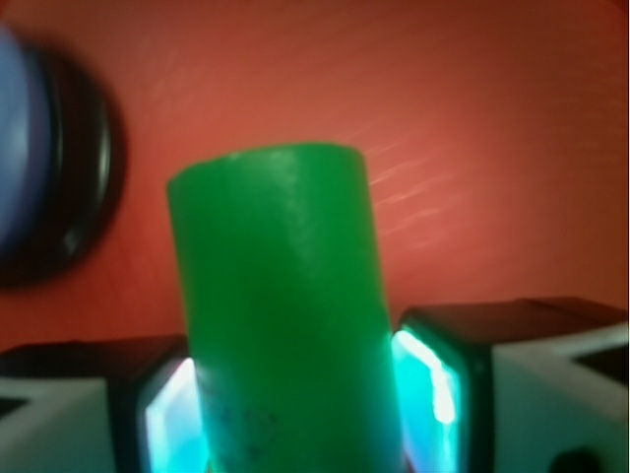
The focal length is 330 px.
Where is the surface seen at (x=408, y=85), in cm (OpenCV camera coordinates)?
(3.8, -5.4, 11.0)

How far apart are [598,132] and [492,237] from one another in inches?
2.41

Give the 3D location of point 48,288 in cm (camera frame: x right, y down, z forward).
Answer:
(-8.9, 1.7, 11.0)

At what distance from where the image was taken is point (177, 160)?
110 millimetres

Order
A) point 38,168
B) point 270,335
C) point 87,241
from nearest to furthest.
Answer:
1. point 270,335
2. point 38,168
3. point 87,241

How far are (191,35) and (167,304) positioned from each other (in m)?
0.094

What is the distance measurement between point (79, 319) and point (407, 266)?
0.378ft

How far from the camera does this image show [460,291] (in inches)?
4.33

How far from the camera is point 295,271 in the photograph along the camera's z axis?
0.061m

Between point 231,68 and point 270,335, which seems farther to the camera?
point 231,68

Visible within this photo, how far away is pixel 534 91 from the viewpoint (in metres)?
0.111

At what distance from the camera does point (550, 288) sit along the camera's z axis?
110mm

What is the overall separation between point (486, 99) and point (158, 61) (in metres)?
0.116

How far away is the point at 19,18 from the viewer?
111mm

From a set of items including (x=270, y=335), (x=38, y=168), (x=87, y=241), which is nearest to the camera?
(x=270, y=335)

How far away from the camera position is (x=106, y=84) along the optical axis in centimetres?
11.0

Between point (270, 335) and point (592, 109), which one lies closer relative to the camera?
point (270, 335)

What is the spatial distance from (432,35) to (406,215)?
0.065 metres

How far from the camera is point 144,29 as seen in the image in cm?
11.0

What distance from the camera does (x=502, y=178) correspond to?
110mm

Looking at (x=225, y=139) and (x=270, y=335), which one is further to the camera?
(x=225, y=139)

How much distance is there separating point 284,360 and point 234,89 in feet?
0.299

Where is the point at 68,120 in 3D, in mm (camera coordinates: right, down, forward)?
(-72, -37, 96)
